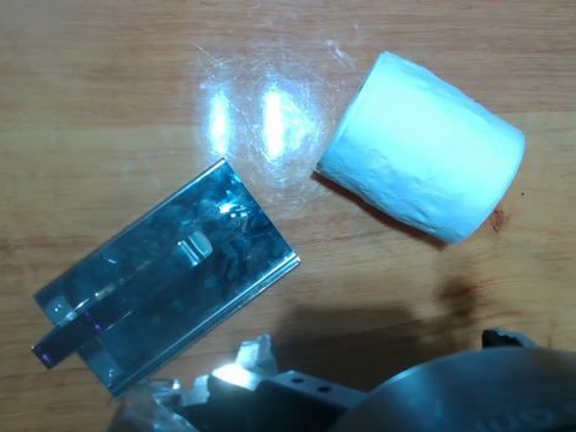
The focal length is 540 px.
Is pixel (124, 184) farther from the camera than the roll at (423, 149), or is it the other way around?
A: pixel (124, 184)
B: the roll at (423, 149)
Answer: A
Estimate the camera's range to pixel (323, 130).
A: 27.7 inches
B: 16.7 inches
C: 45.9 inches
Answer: B
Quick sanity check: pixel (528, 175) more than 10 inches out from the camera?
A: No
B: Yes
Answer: B
